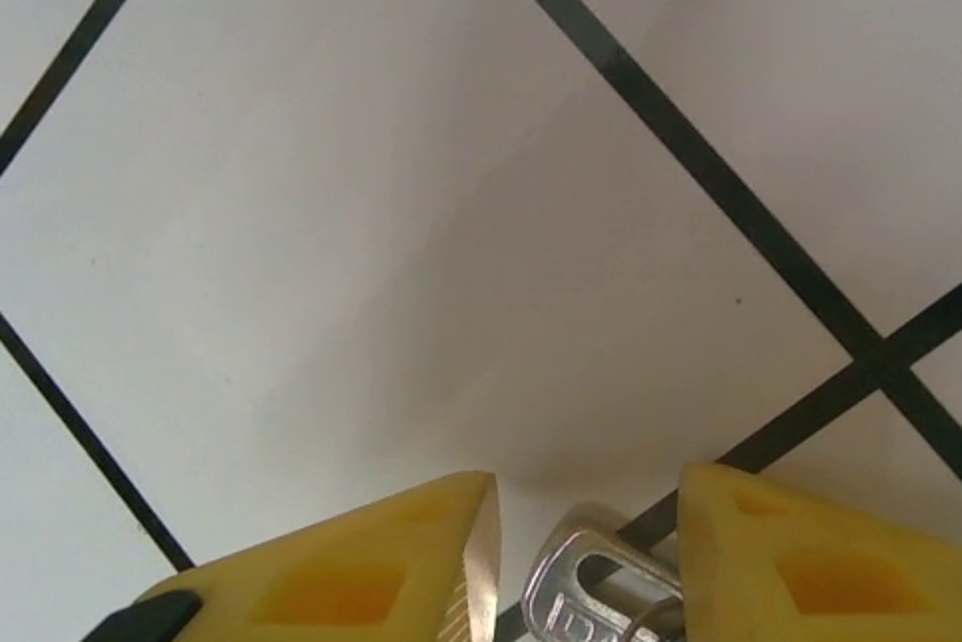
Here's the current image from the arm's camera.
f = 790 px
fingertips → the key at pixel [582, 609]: 0.017 m
